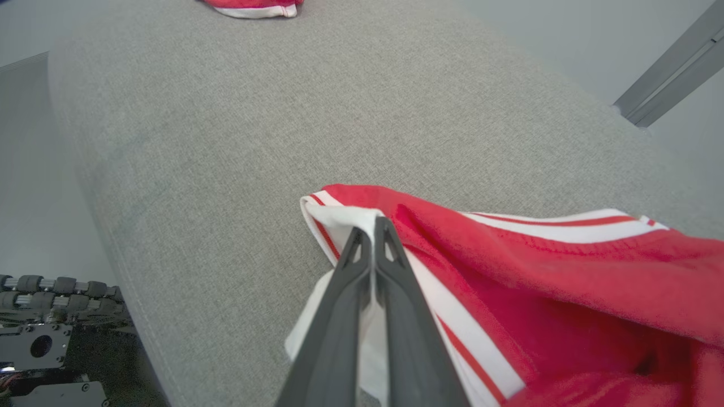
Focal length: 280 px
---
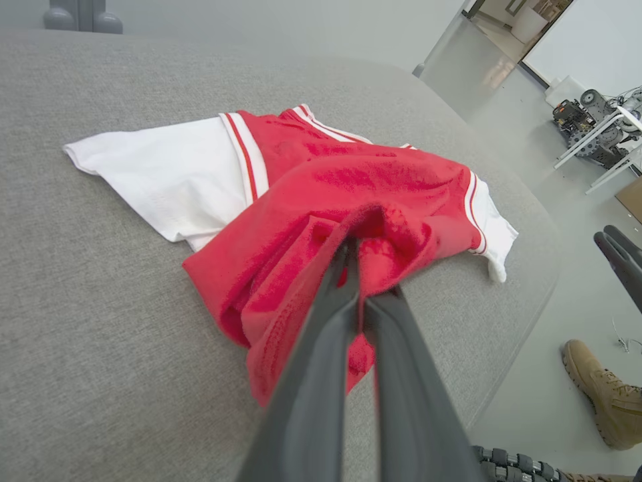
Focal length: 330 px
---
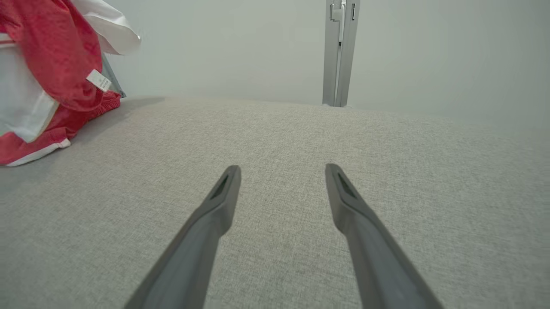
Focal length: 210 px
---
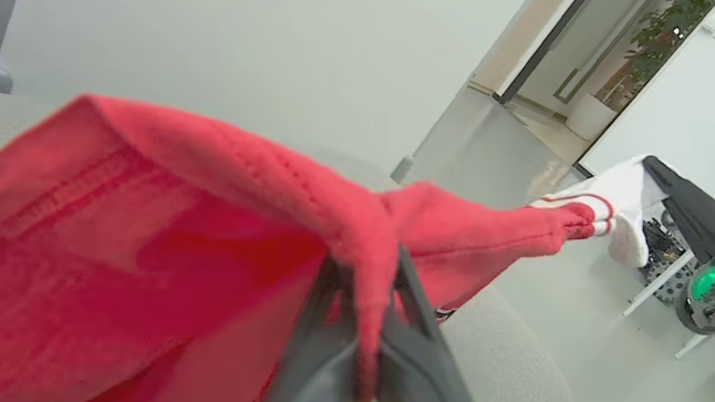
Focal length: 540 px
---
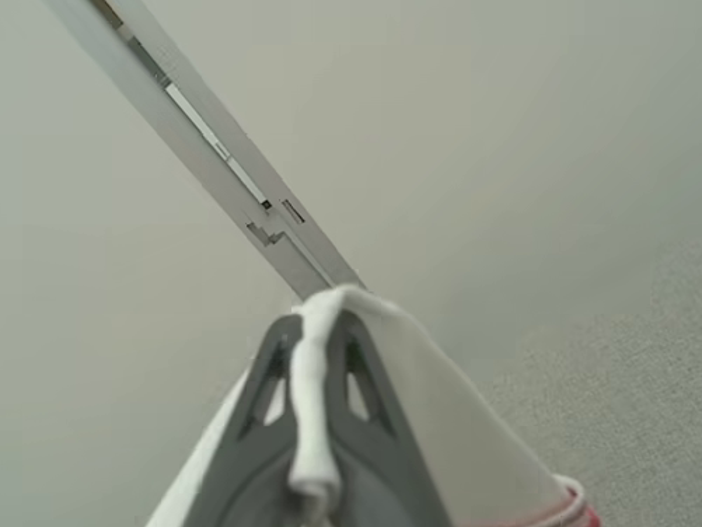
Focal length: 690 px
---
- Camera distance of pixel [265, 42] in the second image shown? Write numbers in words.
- Seven hundred thirty-six millimetres
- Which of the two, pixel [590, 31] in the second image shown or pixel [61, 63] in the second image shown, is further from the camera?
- Pixel [590, 31] in the second image shown
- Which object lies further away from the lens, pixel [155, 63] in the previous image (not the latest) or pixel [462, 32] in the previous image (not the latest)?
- Pixel [462, 32] in the previous image (not the latest)
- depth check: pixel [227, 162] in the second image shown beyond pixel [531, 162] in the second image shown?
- Nope
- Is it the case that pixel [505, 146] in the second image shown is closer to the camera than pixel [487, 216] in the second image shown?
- Nope
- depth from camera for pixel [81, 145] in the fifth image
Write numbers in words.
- Seven hundred eighty-four millimetres
